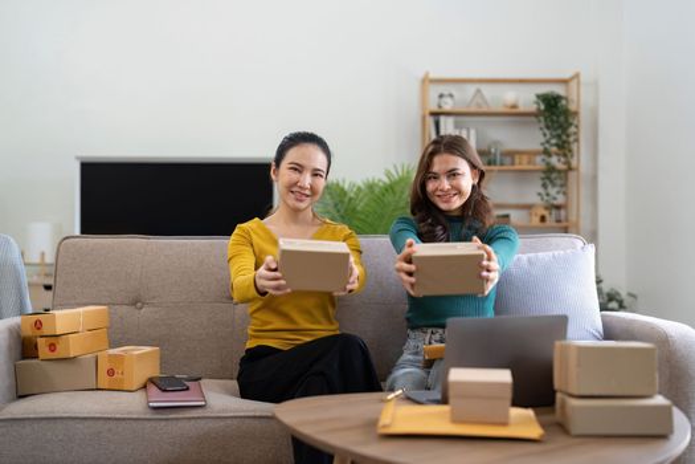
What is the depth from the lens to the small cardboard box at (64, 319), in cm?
210.0
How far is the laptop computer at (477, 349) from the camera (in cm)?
142.7
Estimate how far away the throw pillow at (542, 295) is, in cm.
223.6
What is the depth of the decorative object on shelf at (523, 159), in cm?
527.7
